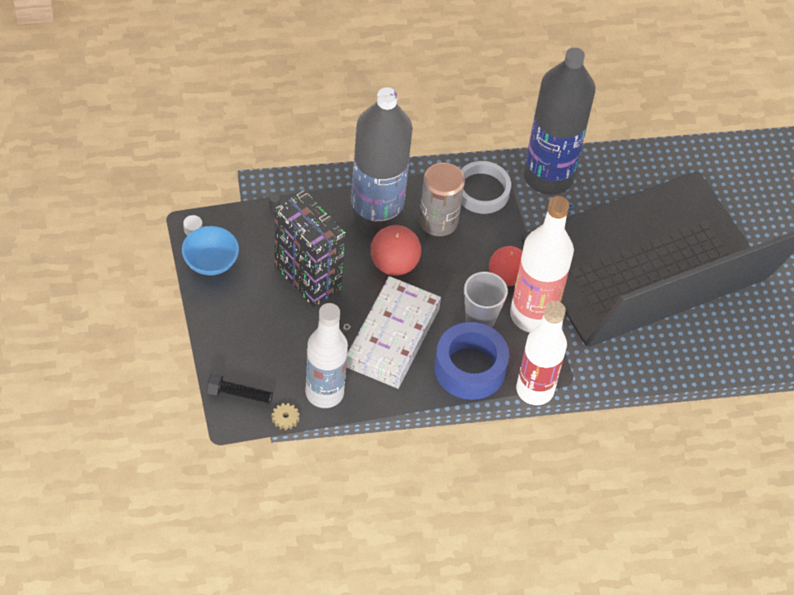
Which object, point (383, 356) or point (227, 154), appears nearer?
point (383, 356)

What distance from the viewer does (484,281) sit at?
2.921 metres

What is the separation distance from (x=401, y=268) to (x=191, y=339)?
13.94 inches

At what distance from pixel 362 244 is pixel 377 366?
0.260 m

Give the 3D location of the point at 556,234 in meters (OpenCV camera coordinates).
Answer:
(0.239, -0.095, 2.762)

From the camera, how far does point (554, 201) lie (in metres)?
2.726

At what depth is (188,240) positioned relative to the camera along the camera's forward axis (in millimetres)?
2978

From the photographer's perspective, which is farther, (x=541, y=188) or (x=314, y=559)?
(x=314, y=559)

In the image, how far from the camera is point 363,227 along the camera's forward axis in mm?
3031

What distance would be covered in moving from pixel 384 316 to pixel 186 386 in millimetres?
883

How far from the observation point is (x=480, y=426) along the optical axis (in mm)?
3675

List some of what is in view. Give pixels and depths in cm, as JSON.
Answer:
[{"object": "bottle", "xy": [327, 359], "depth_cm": 273.7}]

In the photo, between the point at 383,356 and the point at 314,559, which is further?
the point at 314,559

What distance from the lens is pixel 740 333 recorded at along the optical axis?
9.777ft

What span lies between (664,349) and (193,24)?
1691 mm

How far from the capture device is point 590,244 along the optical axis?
304.2cm

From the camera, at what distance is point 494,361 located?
9.537 feet

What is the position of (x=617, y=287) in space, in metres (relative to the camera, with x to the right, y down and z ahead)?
(0.360, -0.017, 2.999)
